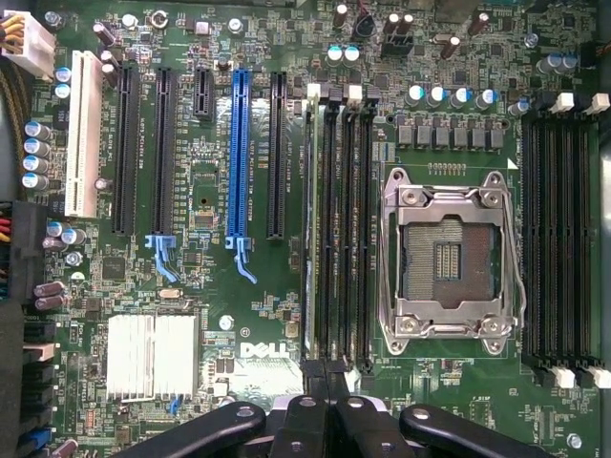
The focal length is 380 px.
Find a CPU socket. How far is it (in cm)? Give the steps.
Location: (449, 281)
Edges: (452, 187), (452, 338)
Span in pixels = 338 - 187 = 151 px
Actual span ≈ 8.4 cm
Distance from the camera = focal length * actual span / span in pixels = 380 * 8.4 / 151 = 21.1 cm
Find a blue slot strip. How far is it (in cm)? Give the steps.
Location: (236, 238)
Edges: (234, 71), (241, 274)
Span in pixels = sqrt((241 - 234)^2 + (274 - 71)^2) = 203 px
Actual span ≈ 10.9 cm
Distance from the camera = focal length * actual span / span in pixels = 380 * 10.9 / 203 = 20.4 cm
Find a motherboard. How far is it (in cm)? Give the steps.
Location: (279, 185)
Edges: (47, 229), (599, 229)
Span in pixels = 599 - 47 = 552 px
Actual span ≈ 30.7 cm
Distance from the camera = focal length * actual span / span in pixels = 380 * 30.7 / 552 = 21.1 cm
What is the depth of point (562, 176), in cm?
21.3
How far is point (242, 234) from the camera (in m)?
0.200
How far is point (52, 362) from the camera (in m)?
0.200
